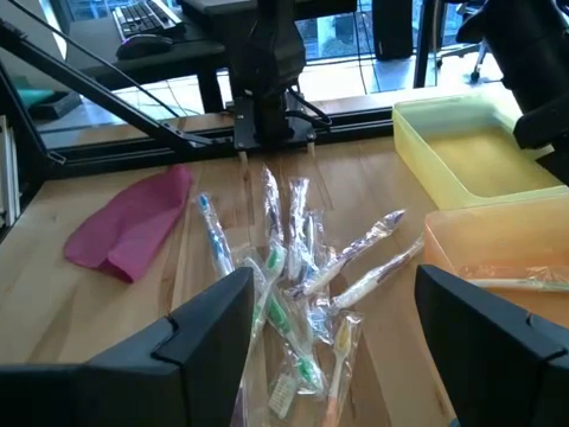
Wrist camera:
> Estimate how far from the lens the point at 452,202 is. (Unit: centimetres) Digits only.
41
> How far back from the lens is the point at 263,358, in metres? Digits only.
0.32
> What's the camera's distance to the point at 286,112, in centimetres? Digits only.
59
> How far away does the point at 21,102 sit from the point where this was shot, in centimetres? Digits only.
54
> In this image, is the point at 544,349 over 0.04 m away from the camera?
yes
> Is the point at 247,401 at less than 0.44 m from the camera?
yes
